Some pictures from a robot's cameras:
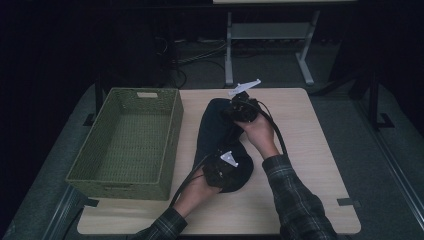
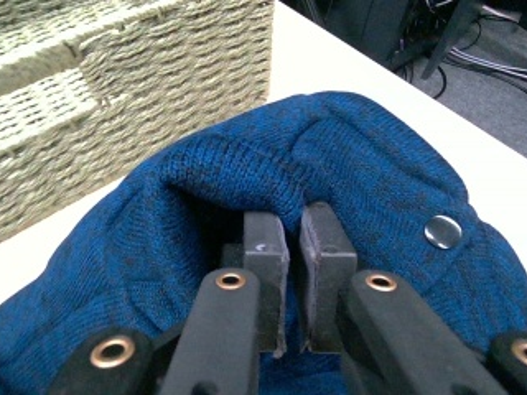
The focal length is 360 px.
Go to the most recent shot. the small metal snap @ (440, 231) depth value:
11 cm
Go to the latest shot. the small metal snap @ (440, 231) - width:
1 cm
